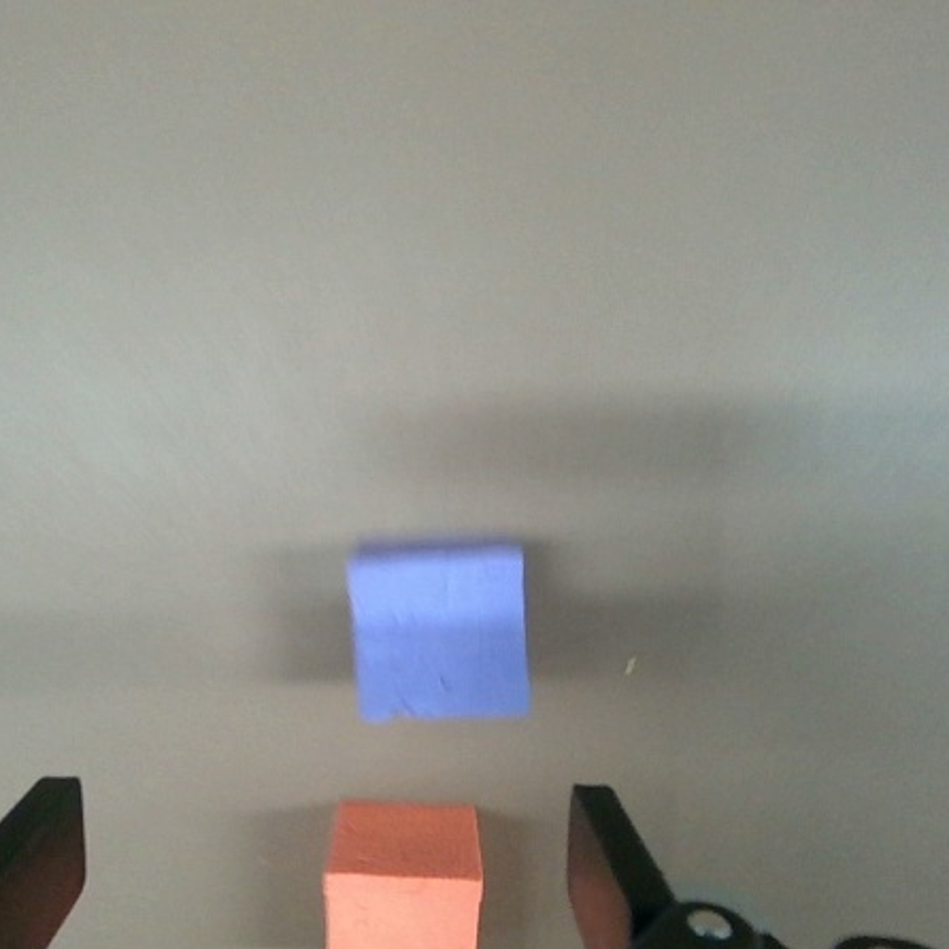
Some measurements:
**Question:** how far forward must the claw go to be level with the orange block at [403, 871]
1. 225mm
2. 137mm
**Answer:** 2

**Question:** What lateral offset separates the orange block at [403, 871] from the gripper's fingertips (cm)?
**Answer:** 1.9cm right

